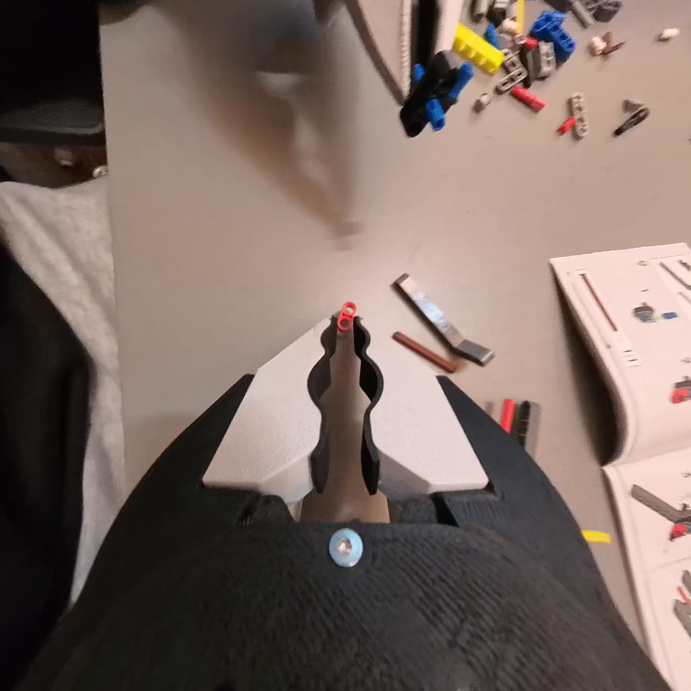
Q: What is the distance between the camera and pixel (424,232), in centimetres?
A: 18 cm
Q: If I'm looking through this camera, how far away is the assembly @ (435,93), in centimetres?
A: 10 cm
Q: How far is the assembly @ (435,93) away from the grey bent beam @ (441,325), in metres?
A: 0.10 m
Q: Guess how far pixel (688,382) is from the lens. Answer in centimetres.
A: 16 cm
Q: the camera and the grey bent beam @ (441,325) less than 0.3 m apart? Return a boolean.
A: true
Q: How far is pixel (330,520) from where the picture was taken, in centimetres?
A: 15 cm
